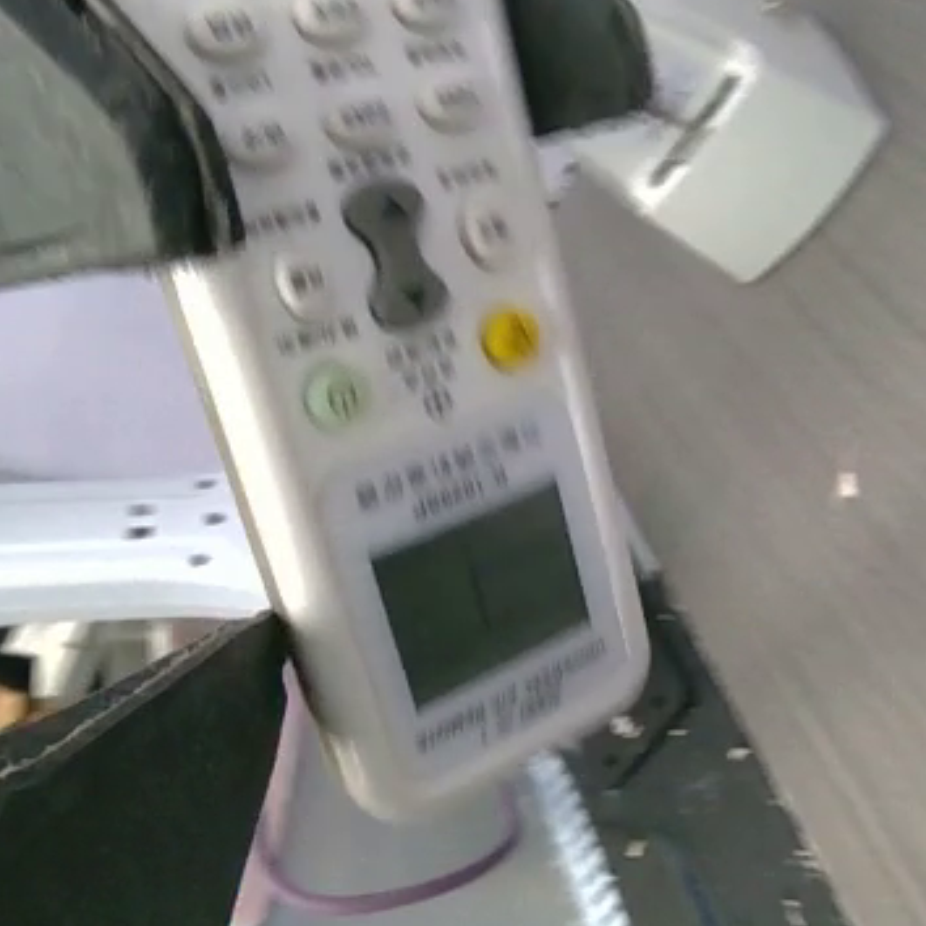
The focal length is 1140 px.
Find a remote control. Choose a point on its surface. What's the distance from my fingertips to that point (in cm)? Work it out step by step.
Where the fingertips would meet: at (605, 655), depth ≈ 14.9 cm
Remote control: at (380, 328), depth ≈ 13.3 cm
Forward = object depth - fingertip depth = 13.3 - 14.9 = -1.6 cm
Right of the fingertips ≈ -2.6 cm
Down from the fingertips ≈ -4.0 cm
Total distance = sqrt(forward^2 + right^2 + down^2) = sqrt((-1.6)^2 + (-2.6)^2 + (-4.0)^2) = 5.0 cm
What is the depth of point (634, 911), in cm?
48.7
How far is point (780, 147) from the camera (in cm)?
45.6
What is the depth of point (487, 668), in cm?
15.0
